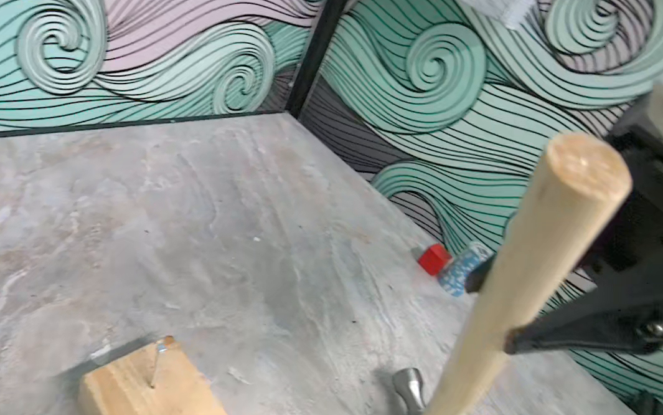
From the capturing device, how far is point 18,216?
1.238 ft

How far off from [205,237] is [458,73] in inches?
19.49

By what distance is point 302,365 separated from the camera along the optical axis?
1.351 feet

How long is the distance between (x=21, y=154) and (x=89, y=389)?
32.6cm

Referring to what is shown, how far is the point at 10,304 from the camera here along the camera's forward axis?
1.007ft

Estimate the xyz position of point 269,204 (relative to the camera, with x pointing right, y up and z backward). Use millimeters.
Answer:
(-91, 2, -598)

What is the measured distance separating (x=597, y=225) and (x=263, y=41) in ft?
2.24

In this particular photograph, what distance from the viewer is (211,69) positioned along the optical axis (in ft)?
2.35

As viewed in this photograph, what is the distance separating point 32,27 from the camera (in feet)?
1.53

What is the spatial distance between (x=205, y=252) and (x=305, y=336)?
0.14m

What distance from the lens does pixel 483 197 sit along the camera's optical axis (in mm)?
763

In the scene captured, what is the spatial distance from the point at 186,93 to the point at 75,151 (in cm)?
24.7

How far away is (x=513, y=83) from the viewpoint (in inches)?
28.43

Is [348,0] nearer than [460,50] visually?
No

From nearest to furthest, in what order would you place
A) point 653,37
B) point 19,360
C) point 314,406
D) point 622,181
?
point 622,181, point 19,360, point 314,406, point 653,37

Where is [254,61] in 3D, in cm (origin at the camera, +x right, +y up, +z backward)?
(-14.6, 24.3, -78.2)

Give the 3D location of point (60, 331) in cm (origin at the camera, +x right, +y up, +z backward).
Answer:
(-23.2, -9.8, -31.2)

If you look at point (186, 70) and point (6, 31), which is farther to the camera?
point (186, 70)

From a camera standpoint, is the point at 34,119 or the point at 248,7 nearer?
the point at 34,119

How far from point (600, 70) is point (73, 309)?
28.07 inches

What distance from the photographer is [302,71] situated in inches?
34.90

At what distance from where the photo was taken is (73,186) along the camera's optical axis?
1.452ft

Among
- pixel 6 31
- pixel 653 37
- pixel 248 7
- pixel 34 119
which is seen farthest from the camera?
pixel 248 7
